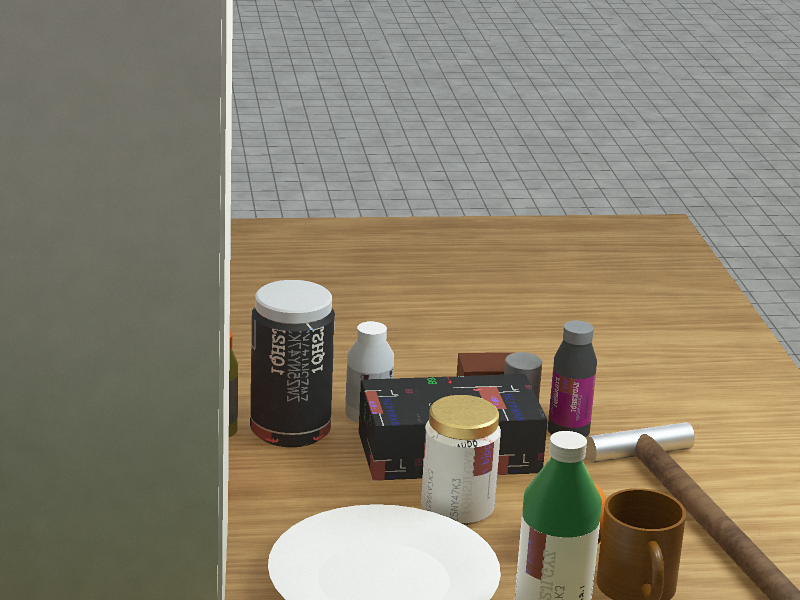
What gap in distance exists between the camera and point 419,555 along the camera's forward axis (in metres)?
1.67

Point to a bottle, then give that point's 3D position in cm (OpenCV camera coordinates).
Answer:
(559, 526), at (13.1, 18.5, 150.4)

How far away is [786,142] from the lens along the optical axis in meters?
4.63

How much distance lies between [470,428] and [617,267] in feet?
2.19

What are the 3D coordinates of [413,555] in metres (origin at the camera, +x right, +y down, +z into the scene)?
(0.012, 0.231, 1.664)

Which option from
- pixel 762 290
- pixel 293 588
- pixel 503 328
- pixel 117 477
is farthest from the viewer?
pixel 762 290

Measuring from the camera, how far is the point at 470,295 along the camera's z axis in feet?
7.19

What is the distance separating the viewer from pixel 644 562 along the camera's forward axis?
159.5 centimetres

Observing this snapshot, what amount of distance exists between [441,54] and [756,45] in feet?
3.15

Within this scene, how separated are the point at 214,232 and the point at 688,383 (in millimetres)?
833

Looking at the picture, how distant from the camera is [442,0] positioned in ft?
18.62

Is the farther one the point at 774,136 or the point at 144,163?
the point at 774,136

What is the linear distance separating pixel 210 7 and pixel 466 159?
3175 mm

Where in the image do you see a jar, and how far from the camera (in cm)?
(292, 363), 179.4 cm

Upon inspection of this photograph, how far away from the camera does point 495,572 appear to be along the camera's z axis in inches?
63.81

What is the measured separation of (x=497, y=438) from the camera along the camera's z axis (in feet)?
5.57

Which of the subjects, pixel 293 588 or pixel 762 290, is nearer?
pixel 293 588

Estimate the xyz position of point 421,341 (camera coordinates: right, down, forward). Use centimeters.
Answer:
(2.4, 4.7, 207.3)

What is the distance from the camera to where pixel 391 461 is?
1.78 metres
